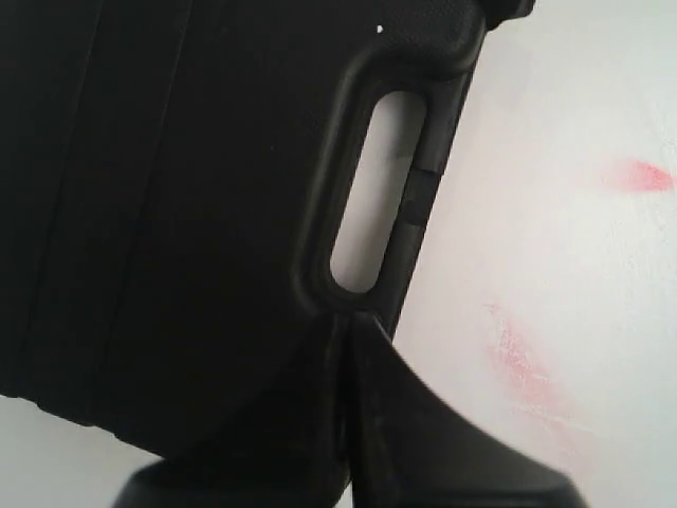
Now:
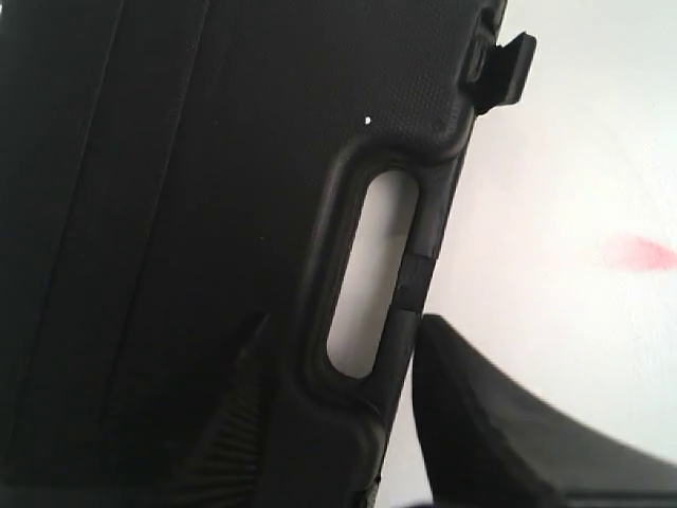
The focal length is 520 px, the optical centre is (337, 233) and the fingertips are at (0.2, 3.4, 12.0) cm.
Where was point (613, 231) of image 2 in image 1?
[613, 154]
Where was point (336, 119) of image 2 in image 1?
[348, 26]
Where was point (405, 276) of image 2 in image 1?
[411, 191]
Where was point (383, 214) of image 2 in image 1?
[388, 136]
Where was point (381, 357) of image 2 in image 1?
[386, 267]
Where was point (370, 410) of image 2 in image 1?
[374, 316]
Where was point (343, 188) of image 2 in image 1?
[352, 100]
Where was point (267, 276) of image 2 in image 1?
[276, 186]
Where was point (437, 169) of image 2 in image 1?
[446, 84]
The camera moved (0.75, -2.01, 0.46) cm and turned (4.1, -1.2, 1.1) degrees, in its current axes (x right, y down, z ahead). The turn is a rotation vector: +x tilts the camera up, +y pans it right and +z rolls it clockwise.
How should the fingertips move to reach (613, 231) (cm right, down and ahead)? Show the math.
Same point in image 1: (613, 154)
Lens distortion: small
Without the rotation = (613, 154) rotated by (-4.1, 1.2, -1.1) degrees = (623, 186)
Shift in y = 186 - 231 = -45 px
Pixels from centre = 186 - 233 = -47 px
Depth = (focal length * move down - pixels from centre * move ahead) / shift = (520 * (-2.01) - (-47) * 0.46) / (-45) = (-1045.2 - (-21.62)) / (-45) = -1023.58 / (-45) = 22.7 cm
Right of the camera ≈ 11.9 cm
Down from the camera ≈ -0.1 cm
Offset = (right, down, depth) - fingertips = (11.9, -0.1, 22.7) - (0.2, 3.4, 12.0) = (11.7, -3.5, 10.7) cm
Would closing now pinch that exact spot? no
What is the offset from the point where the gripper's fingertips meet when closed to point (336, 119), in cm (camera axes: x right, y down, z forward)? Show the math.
Same point in image 1: (348, 26)
Lens distortion: small
Without the rotation = (348, 26) rotated by (-4.1, 1.2, -1.1) degrees = (355, 68)
Shift in y = 68 - 119 = -51 px
Pixels from centre = 68 - 233 = -165 px
Depth = (focal length * move down - pixels from centre * move ahead) / shift = (520 * (-2.01) - (-165) * 0.46) / (-51) = (-1045.2 - (-75.9)) / (-51) = -969.3 / (-51) = 19.0 cm
Right of the camera = (x - centre x) * depth / focal length = (336 - 337) * 19.0 / 520 = 0.0 cm
Down from the camera = (y - centre y) * depth / focal length = (119 - 233) * 19.0 / 520 = -4.2 cm
Offset = (right, down, depth) - fingertips = (0.0, -4.2, 19.0) - (0.2, 3.4, 12.0) = (-0.2, -7.6, 7.0) cm
Would closing now pinch that exact spot? no
